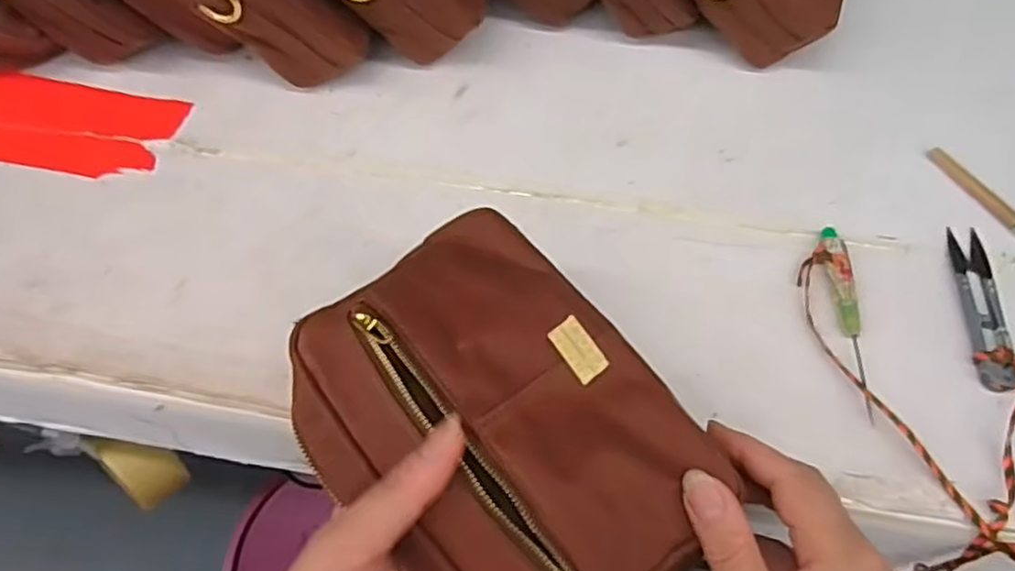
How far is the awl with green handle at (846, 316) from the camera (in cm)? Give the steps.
Edge pixels: (817, 239), (866, 389)
Real size ≈ 8.5 cm
Apparent size = √((866 − 817)² + (389 − 239)²) = 158 px
Focal length ≈ 710 px
Depth = focal length × real size ÷ apparent size = 710 × 8.5 ÷ 158 = 38.2 cm
